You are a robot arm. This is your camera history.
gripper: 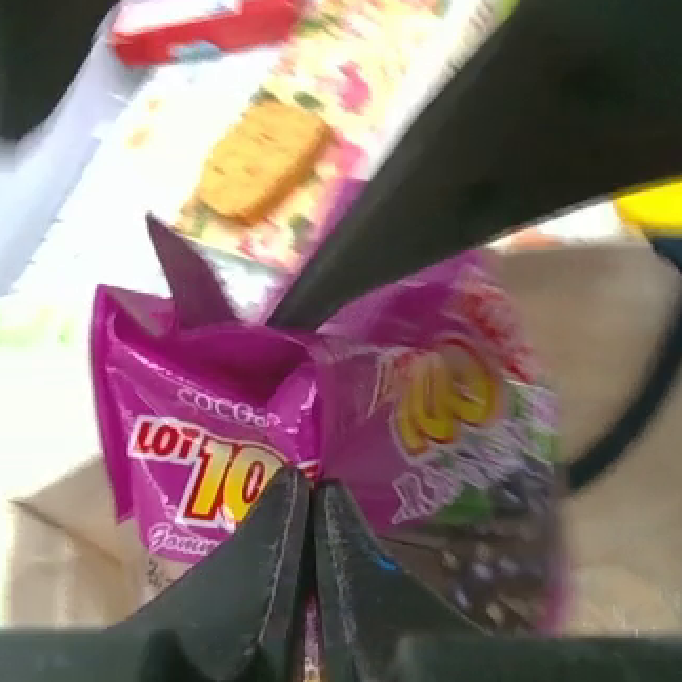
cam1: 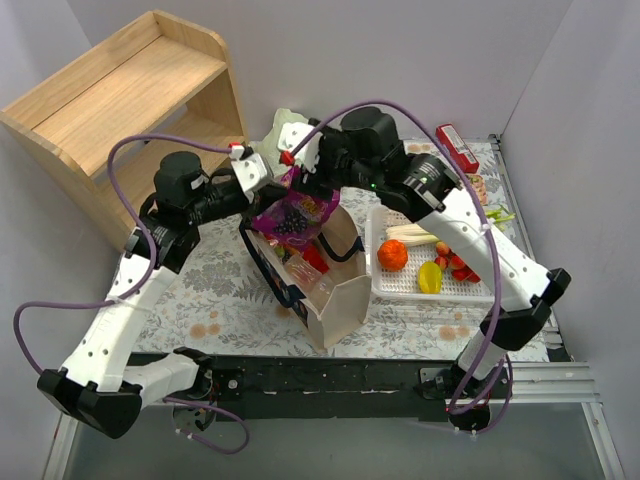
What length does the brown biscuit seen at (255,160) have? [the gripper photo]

I'd guess 114 millimeters.

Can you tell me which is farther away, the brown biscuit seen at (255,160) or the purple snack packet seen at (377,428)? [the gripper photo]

Looks like the brown biscuit.

